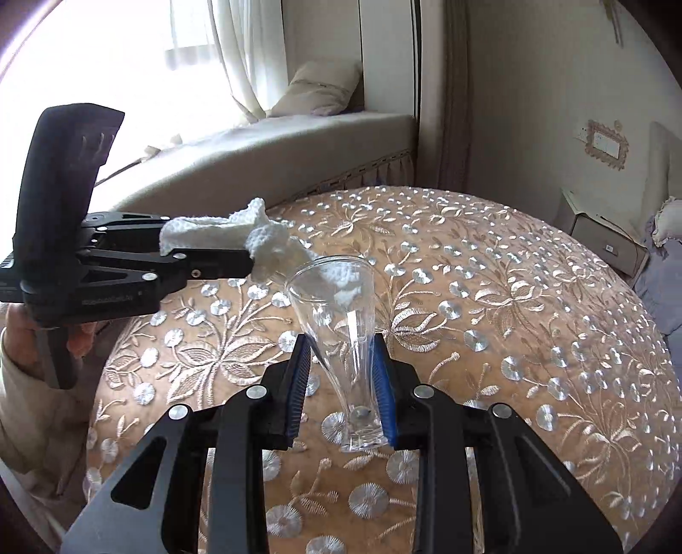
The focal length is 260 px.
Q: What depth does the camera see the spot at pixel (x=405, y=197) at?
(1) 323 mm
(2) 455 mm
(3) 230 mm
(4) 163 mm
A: (2) 455 mm
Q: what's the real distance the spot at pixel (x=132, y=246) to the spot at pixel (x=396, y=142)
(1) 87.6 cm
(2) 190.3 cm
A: (1) 87.6 cm
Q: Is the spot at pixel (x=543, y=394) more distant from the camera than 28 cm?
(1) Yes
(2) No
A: (2) No
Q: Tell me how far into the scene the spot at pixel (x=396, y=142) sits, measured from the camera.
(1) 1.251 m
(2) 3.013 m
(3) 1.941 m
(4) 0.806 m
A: (4) 0.806 m
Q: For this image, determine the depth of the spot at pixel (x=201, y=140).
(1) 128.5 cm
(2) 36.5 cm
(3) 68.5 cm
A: (3) 68.5 cm
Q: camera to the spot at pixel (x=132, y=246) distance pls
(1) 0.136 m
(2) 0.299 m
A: (1) 0.136 m
